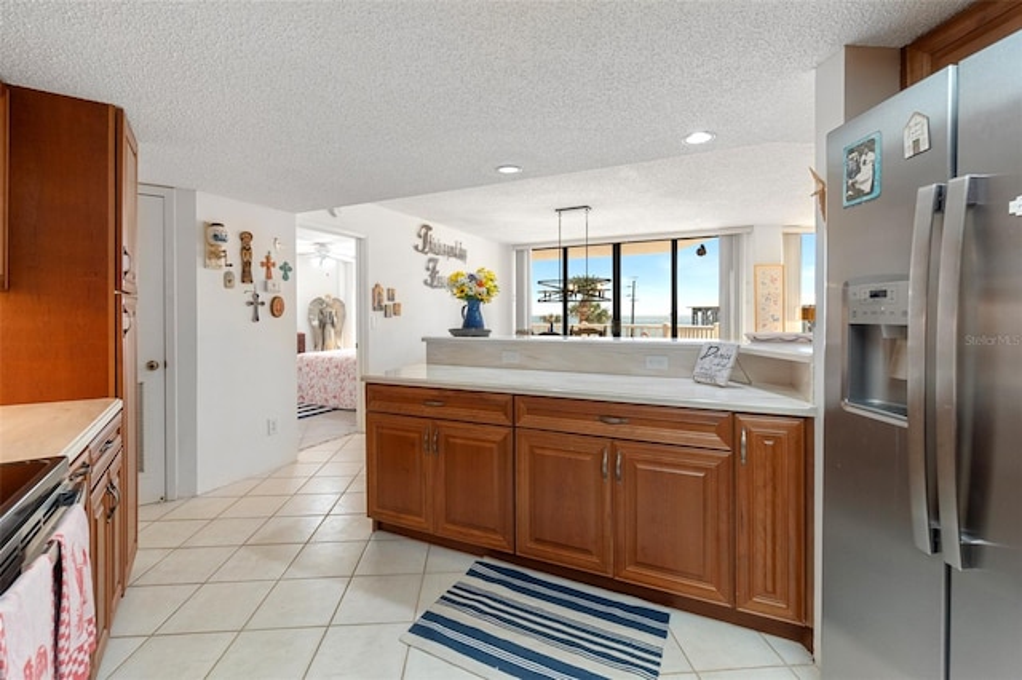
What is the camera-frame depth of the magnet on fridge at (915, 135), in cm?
111.3
